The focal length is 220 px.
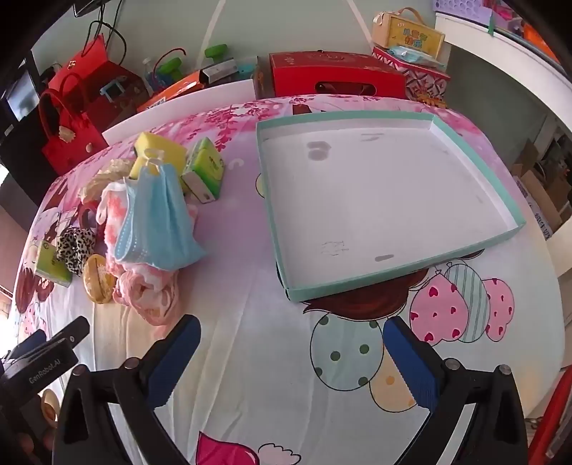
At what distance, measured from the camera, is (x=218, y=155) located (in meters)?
0.23

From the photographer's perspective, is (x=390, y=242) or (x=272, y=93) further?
(x=272, y=93)

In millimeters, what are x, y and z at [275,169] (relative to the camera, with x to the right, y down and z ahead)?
(-16, -96, 240)

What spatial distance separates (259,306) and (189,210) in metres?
0.13

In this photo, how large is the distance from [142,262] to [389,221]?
20.7 cm

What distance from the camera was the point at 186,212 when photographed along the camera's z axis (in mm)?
158

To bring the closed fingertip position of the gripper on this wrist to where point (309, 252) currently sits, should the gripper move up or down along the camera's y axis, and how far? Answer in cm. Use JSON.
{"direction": "up", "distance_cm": 3.7}

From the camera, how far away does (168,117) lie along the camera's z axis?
36.4cm

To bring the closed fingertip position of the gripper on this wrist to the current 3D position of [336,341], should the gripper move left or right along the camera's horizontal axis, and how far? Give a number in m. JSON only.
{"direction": "right", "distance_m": 0.033}

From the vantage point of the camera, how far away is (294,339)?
0.15 metres

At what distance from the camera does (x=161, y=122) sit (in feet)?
1.21

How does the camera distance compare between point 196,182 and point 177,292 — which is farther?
point 196,182

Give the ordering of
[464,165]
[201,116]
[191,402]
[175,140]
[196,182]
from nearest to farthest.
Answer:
[191,402], [196,182], [464,165], [175,140], [201,116]

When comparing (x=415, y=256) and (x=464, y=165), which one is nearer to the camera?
(x=415, y=256)

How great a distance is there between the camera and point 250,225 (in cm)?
20.6

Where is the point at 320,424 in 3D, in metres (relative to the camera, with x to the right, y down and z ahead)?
(0.022, 0.123, 0.121)

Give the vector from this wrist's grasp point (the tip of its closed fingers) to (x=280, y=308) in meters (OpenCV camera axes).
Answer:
(-0.008, 0.007, 0.037)

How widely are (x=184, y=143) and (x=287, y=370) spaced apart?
0.34 m

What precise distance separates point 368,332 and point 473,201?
21.5cm

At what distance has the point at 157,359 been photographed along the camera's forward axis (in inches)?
2.62

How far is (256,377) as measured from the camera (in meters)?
0.14

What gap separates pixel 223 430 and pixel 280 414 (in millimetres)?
47

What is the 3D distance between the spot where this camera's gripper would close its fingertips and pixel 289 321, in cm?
3.6

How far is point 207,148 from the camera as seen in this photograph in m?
0.21

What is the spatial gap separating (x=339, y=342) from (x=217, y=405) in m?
0.10

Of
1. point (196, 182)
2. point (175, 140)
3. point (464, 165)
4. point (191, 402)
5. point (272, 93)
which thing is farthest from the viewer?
point (272, 93)

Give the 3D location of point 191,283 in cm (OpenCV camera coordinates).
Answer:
(-8.8, 2.8, 18.0)
